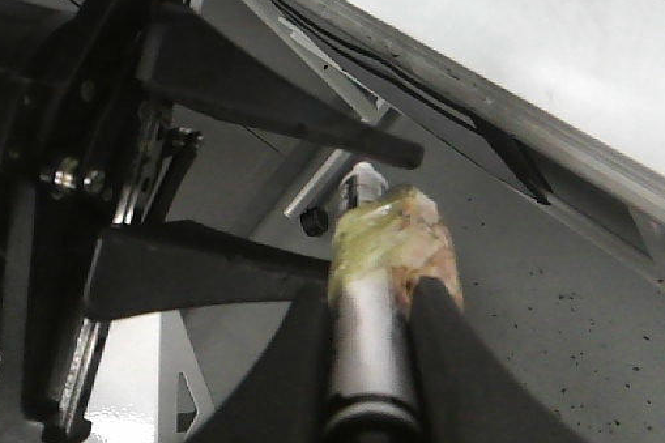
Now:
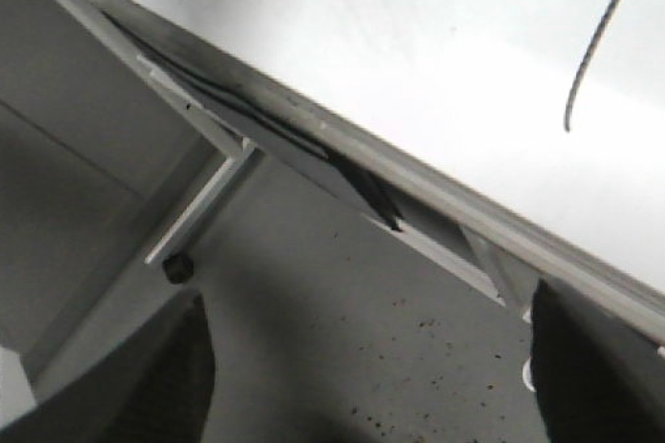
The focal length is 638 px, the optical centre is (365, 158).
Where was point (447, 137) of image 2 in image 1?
[645, 125]
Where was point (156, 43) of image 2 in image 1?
[306, 10]
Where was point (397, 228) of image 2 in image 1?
[545, 201]
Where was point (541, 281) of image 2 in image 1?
on the gripper
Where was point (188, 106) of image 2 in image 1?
[326, 67]
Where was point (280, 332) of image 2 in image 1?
hidden
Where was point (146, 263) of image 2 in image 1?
[285, 215]
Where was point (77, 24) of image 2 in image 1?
out of view
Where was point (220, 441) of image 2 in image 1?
hidden
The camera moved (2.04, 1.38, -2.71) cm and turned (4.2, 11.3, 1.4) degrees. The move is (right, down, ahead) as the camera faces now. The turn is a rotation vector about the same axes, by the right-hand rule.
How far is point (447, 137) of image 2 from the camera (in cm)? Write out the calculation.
Same point in image 1: (645, 125)
Lens distortion: small
Corrected for the turn = (645, 125) rotated by (-4.2, -11.3, -1.4) degrees = (505, 168)
Shift in x = 505 - 447 = 58 px
Pixels from centre = 505 - 365 = 140 px
Depth = (focal length · move right - pixels from centre · move ahead) / shift = (638 · 2.04 - 140 · (-2.71)) / 58 = (1301.52 - (-379.4)) / 58 = 1680.92 / 58 = 29.0 cm
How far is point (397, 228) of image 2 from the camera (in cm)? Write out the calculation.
Same point in image 1: (545, 201)
Lens distortion: small
Corrected for the turn = (545, 201) rotated by (-4.2, -11.3, -1.4) degrees = (417, 243)
Shift in x = 417 - 397 = 20 px
Pixels from centre = 417 - 365 = 52 px
Depth = (focal length · move right - pixels from centre · move ahead) / shift = (638 · 2.04 - 52 · (-2.71)) / 20 = (1301.52 - (-140.92)) / 20 = 1442.44 / 20 = 72.1 cm
